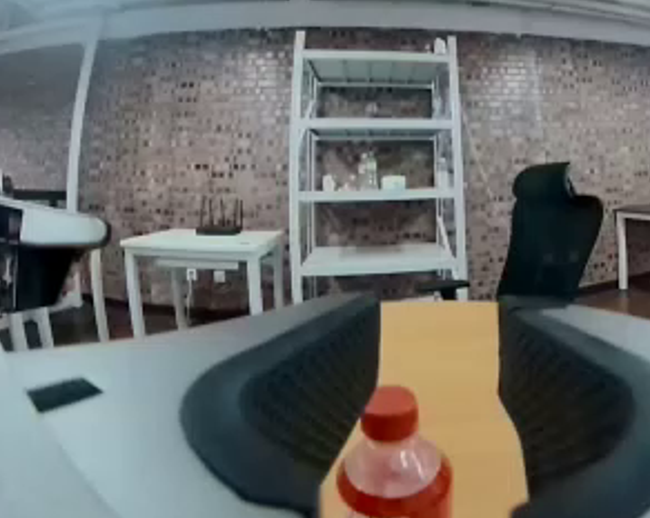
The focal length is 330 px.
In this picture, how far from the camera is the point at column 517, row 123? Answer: 7.2 feet
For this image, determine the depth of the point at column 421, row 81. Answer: 7.0 feet
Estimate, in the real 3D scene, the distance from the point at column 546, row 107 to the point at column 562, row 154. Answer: 1.4 feet
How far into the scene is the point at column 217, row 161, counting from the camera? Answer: 8.6 feet
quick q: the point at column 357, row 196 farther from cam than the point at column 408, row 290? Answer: No
